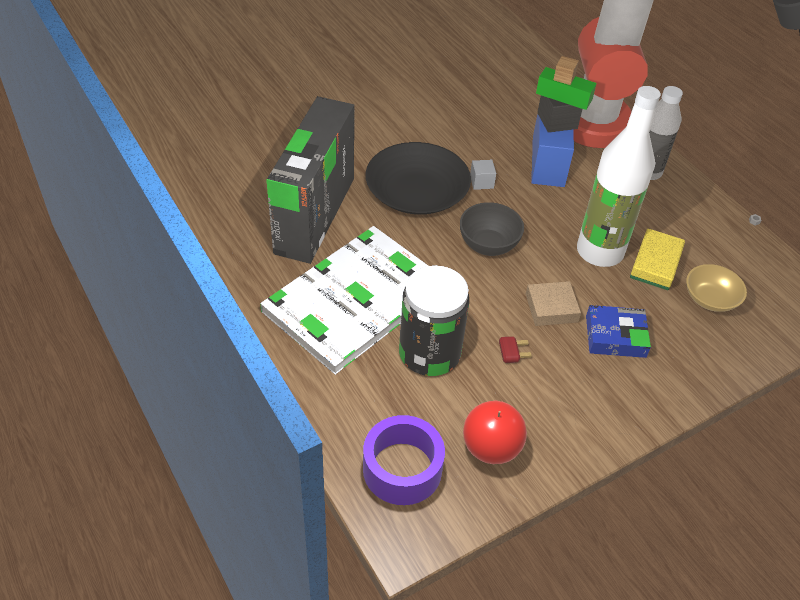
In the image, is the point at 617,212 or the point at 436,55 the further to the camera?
the point at 436,55

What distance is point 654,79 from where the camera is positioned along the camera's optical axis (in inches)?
112.95

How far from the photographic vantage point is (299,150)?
130.3 cm

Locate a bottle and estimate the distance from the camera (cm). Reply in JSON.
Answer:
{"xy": [665, 128], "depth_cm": 144.5}

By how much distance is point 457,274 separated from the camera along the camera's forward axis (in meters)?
1.176

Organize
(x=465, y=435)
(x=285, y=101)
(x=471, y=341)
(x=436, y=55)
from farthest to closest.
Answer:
(x=436, y=55)
(x=285, y=101)
(x=471, y=341)
(x=465, y=435)

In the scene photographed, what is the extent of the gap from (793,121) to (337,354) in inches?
82.74

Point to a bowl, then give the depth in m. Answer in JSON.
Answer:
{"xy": [418, 177], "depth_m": 1.502}

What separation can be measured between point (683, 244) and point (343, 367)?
57.4 cm

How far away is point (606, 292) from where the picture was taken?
1.356 metres

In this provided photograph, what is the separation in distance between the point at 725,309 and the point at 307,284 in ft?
2.022

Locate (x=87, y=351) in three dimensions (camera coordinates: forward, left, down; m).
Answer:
(2.070, 0.726, 0.120)

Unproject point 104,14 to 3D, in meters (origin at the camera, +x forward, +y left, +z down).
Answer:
(1.784, 0.592, -0.572)

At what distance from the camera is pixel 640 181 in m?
1.260

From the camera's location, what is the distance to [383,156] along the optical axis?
1496mm

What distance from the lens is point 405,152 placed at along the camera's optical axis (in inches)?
59.56

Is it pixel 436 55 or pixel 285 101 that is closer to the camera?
pixel 285 101

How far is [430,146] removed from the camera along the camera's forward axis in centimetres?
151.2

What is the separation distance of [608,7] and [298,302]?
683 millimetres
